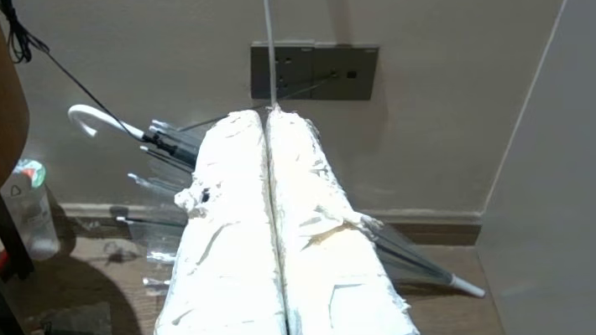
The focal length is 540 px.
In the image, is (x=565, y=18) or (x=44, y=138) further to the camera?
(x=44, y=138)

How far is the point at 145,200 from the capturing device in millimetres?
977

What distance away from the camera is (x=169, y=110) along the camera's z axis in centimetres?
82.5

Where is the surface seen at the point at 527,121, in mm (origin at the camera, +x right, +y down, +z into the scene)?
(324, -66, 832)

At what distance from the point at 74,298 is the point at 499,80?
766mm

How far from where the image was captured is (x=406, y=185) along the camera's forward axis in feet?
3.140

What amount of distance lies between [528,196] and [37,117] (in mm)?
759

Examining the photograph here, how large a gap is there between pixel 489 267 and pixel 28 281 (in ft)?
2.651

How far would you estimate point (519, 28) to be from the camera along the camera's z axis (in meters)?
0.752

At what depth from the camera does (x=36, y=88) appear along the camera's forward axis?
793mm

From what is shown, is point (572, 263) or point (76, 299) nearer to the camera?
point (572, 263)

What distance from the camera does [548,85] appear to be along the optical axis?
77.2 centimetres

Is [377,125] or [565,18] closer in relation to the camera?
[565,18]

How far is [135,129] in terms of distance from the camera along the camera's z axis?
0.806 metres

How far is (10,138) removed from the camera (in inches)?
19.00

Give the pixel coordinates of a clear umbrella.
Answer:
(147, 142)

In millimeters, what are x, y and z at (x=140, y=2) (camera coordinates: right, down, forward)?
(-210, -221, 698)

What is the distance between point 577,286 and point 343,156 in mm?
368
